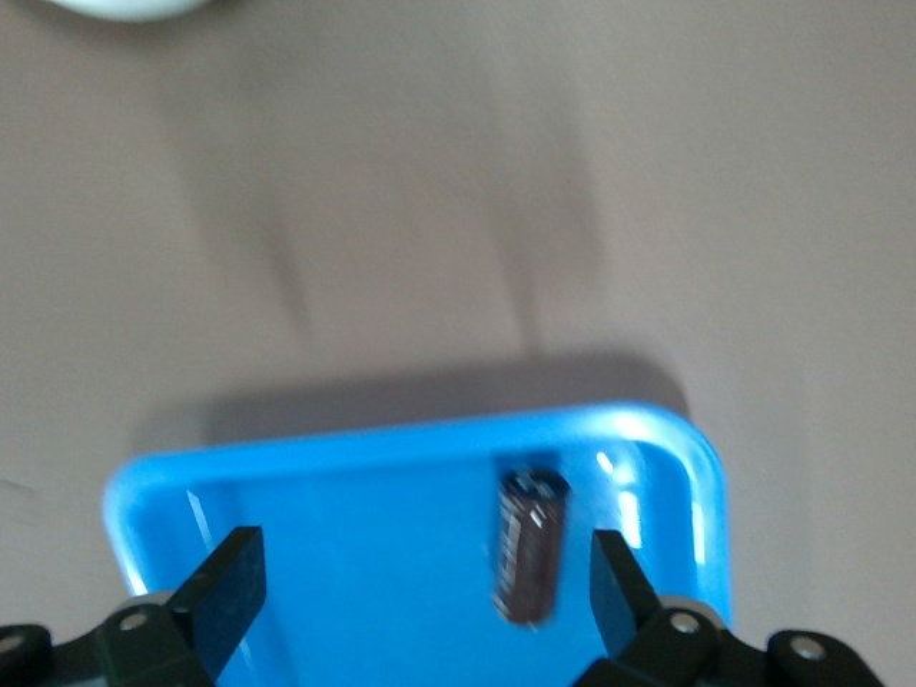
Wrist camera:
To reach the tray near <358, 458>, the hand has to go left.
To be level with the tray near <358, 458>, the gripper must still advance 5.6 cm.
The gripper's vertical error to the tray near <358, 458>, expressed in its own frame, is 1.4 cm up.
